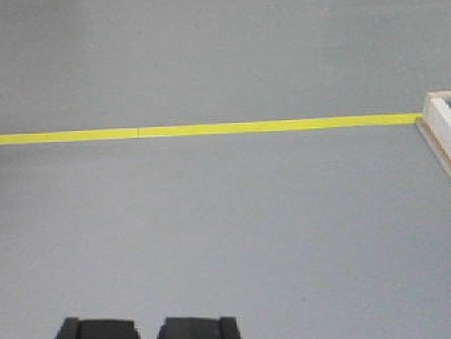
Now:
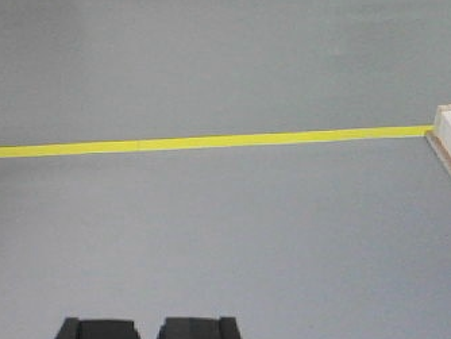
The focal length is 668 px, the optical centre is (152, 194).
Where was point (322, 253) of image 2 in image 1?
[314, 232]
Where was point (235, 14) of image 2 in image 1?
[232, 8]
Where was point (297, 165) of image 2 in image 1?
[292, 150]
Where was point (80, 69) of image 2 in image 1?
[81, 61]
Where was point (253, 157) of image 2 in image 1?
[249, 143]
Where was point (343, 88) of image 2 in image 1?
[337, 78]
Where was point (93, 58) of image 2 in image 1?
[94, 51]
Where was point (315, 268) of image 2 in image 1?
[308, 245]
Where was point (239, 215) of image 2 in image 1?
[236, 197]
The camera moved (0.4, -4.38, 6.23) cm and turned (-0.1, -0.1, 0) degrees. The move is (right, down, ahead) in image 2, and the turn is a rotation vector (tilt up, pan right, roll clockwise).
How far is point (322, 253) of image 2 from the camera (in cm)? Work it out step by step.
Match in image 1: (314, 232)
Lens distortion: small
Corrected for the turn = (314, 232) rotated by (0.1, 0.1, 0) degrees = (315, 231)
Disparity in y = 231 - 253 = -22 px
Pixels from centre = 231 - 194 = 37 px
Depth = (focal length · move down - pixels from centre · move ahead) / disparity = (668 · (-4.38) - 37 · 6.23) / (-22) = (-2925.84 - 230.51) / (-22) = -3156.35 / (-22) = 143.5 cm
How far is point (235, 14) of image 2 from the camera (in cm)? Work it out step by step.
Match in image 1: (232, 8)
Lens distortion: small
Corrected for the turn = (232, 8) rotated by (0.1, 0.1, 0) degrees = (233, 7)
Disparity in y = 7 - 14 = -7 px, too small to triangulate
Depth by eye ≈ 254.4 cm
